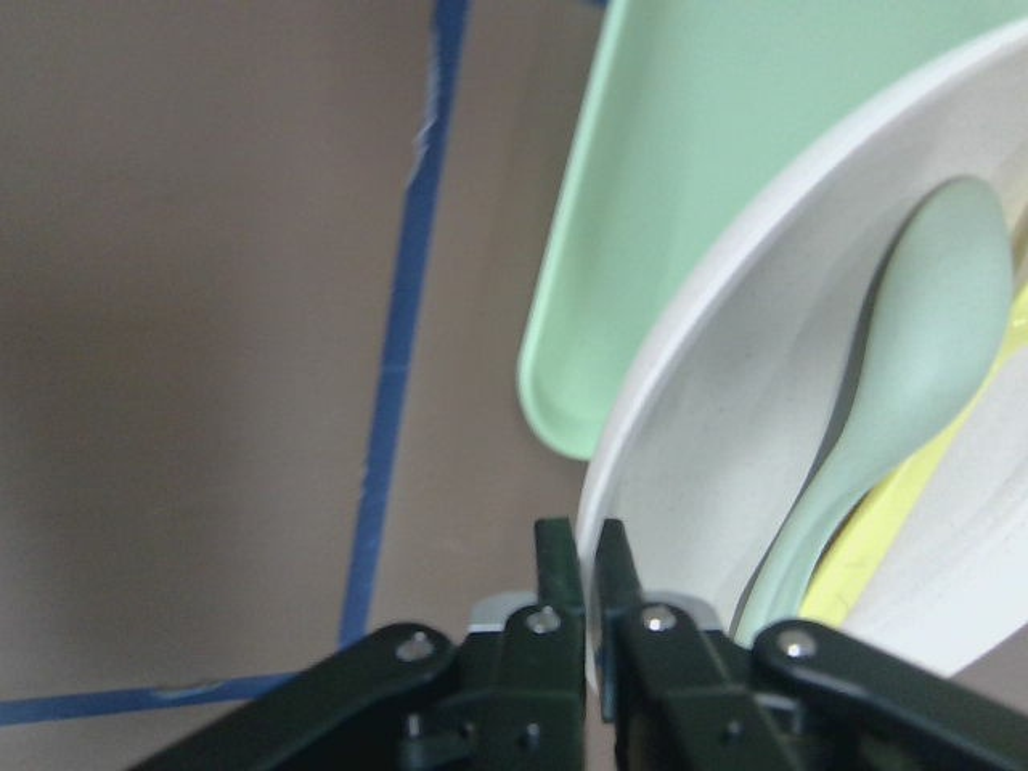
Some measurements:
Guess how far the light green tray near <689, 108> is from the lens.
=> That's 0.240 m.
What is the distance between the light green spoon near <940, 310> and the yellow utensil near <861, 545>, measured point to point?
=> My estimate is 0.068 m.
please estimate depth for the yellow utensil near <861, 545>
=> Approximately 0.189 m.
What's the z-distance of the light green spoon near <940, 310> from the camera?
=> It's roughly 0.150 m from the lens.
